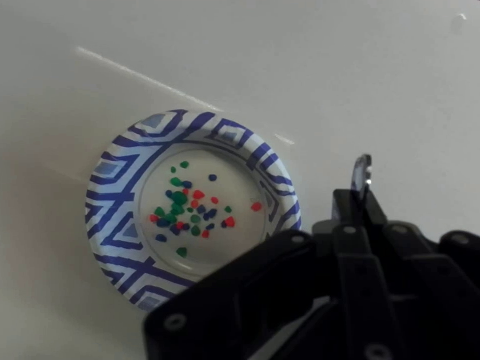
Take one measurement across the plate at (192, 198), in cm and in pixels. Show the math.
True size ≈ 14.2 cm
Edges: (91, 245), (270, 147)
Size in the image = sqrt((270 - 91)^2 + (245 - 147)^2) = 204 px
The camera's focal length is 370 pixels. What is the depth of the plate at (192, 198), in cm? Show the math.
Depth = focal length * true size / size in the image = 370 * 14.2 / 204 = 25.8 cm
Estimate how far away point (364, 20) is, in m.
0.250
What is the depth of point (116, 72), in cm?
27.4
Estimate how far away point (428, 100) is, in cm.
25.4
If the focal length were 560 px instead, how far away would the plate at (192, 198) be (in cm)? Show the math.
Depth = focal length * true size / size in the image = 560 * 14.2 / 204 = 39.0 cm
